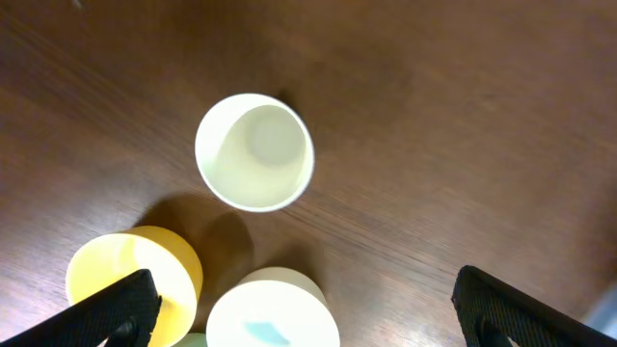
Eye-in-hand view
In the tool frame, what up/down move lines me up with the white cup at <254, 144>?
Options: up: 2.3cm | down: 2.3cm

down: 2.3cm

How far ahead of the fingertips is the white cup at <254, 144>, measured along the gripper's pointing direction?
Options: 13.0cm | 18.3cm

18.3cm

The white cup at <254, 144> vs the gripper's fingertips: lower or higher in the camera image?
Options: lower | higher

higher

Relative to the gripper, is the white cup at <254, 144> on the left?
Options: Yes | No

Yes

